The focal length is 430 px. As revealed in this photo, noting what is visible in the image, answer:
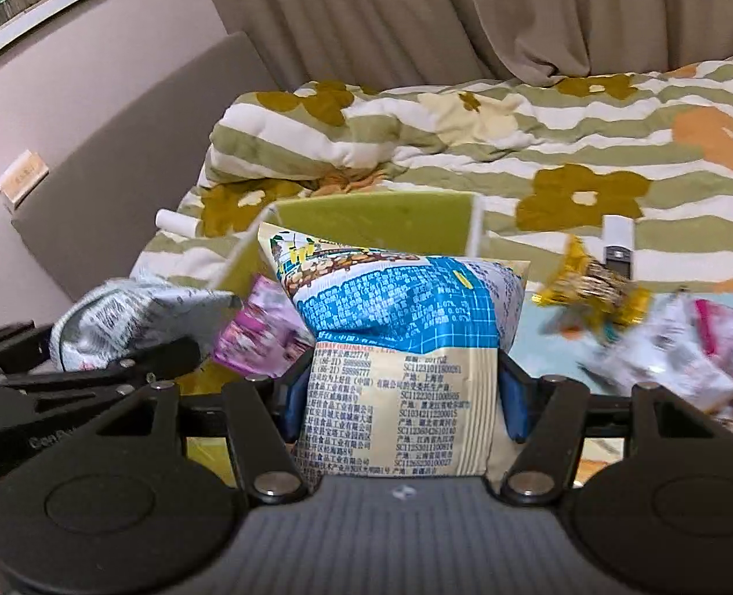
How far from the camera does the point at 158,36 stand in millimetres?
1179

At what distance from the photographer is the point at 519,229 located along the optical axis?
0.768 m

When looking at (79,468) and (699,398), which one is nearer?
(79,468)

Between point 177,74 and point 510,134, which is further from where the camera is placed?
point 177,74

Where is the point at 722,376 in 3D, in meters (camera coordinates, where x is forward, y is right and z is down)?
(0.243, 0.268, 0.068)

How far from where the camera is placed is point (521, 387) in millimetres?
104

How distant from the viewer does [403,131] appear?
39.94 inches

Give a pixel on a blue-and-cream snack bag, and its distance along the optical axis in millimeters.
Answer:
[403, 340], 116 millimeters

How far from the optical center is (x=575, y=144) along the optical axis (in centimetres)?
86.9

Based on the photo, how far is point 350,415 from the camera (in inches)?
4.28

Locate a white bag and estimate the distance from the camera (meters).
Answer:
(664, 346), 0.283 meters

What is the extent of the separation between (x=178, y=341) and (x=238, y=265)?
0.269m

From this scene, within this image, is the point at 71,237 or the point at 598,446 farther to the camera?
the point at 71,237

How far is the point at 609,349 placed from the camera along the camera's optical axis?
322 millimetres

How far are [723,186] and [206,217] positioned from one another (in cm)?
116.7

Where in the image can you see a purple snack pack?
(258, 329)

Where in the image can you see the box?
[374,219]

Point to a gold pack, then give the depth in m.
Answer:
[592,285], 0.350 m

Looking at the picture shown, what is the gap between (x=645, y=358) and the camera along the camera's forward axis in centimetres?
28.1

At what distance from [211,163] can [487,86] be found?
0.851m

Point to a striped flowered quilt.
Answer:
(630, 143)

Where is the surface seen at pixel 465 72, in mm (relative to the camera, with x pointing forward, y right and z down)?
(1328, 335, -779)

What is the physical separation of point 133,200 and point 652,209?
1.297 m
